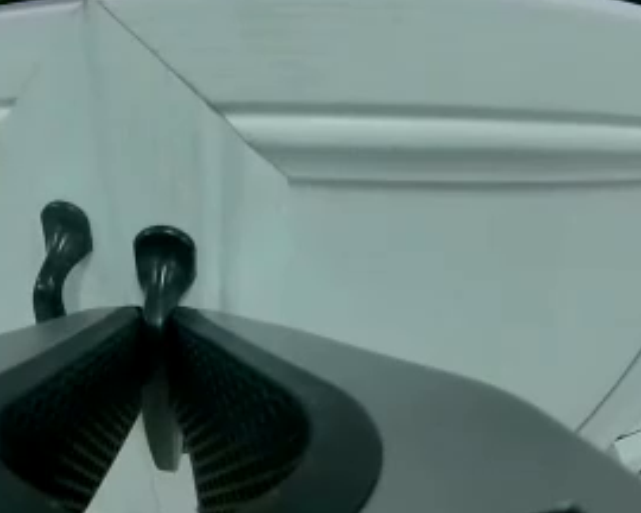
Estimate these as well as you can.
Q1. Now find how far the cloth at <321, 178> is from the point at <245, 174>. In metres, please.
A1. I don't see any cloth in this image.

